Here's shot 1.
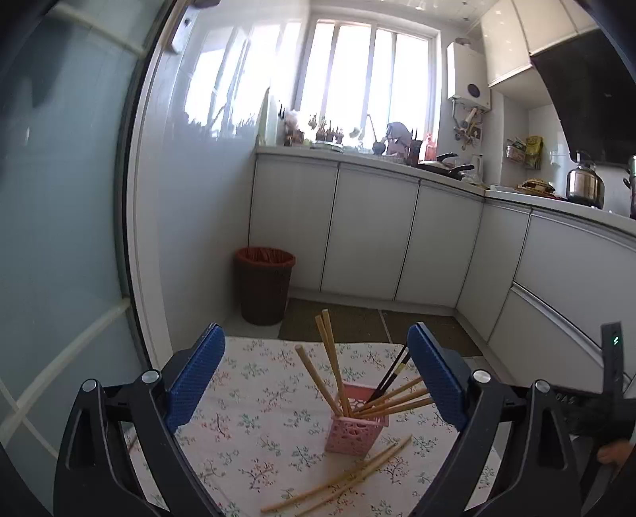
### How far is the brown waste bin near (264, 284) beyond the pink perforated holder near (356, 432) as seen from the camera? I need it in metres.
By about 0.70 m.

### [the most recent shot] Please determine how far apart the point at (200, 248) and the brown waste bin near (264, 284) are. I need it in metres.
approx 0.32 m

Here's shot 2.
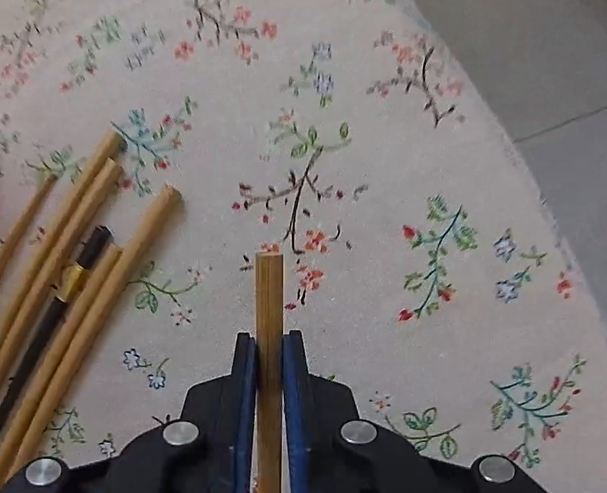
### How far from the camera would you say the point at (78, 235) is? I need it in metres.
The camera is 0.19 m from the point at (78, 235).

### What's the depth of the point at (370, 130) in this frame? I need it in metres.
The camera is 0.19 m from the point at (370, 130).

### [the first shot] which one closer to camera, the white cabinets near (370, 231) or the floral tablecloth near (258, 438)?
I'd say the floral tablecloth.

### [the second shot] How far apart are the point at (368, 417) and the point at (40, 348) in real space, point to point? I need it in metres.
Looks like 0.16 m.

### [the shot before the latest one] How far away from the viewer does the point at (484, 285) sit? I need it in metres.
The depth is 1.00 m.

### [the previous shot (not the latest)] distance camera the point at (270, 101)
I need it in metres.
About 1.04 m from the camera.

